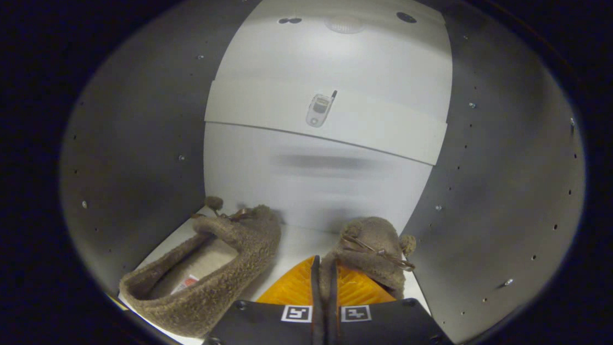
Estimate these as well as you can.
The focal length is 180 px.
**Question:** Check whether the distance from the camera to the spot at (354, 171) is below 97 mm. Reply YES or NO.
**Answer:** NO

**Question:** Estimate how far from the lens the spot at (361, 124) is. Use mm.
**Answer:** 213 mm

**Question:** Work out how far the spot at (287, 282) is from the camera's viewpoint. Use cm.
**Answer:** 9.2 cm

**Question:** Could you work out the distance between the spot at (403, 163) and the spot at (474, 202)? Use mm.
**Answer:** 118 mm

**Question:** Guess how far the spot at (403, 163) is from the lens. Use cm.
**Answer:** 22.3 cm

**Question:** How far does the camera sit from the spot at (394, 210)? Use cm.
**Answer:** 24.7 cm

